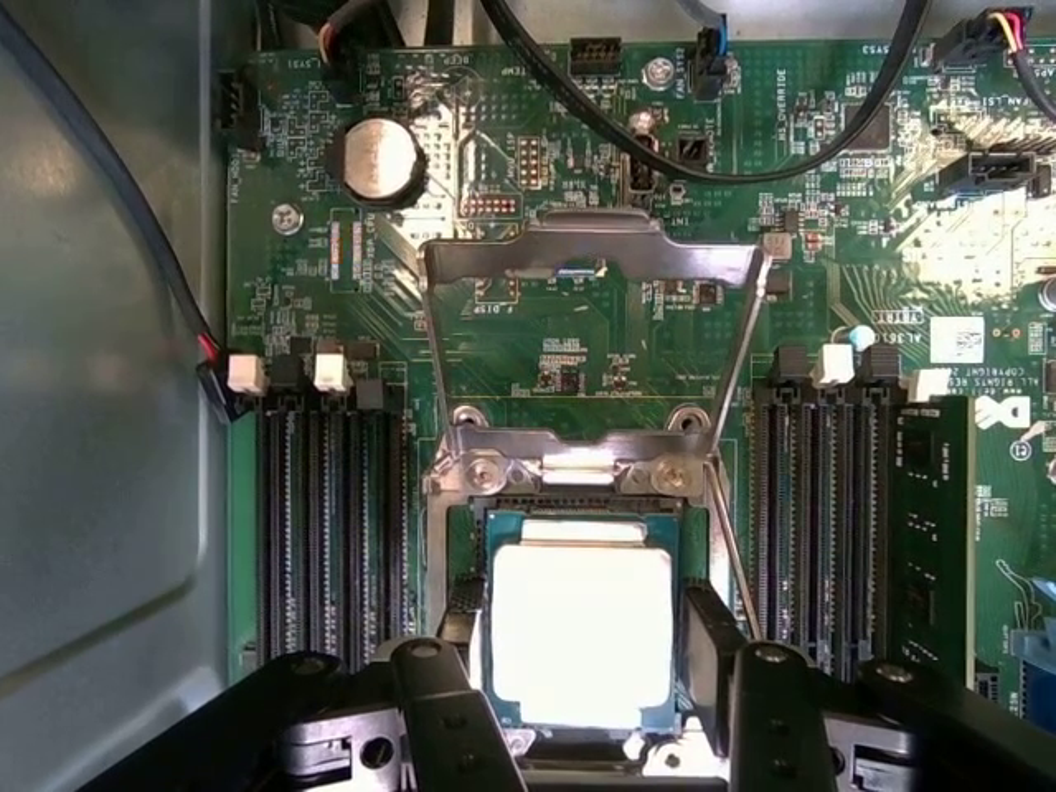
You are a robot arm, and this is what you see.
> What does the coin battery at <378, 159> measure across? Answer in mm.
Close to 24 millimetres.
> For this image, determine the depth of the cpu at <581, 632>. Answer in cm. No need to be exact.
15 centimetres, roughly.
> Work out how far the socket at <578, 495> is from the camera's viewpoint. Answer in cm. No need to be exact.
I'd estimate 16 centimetres.
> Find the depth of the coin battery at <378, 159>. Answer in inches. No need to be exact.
Around 6 inches.
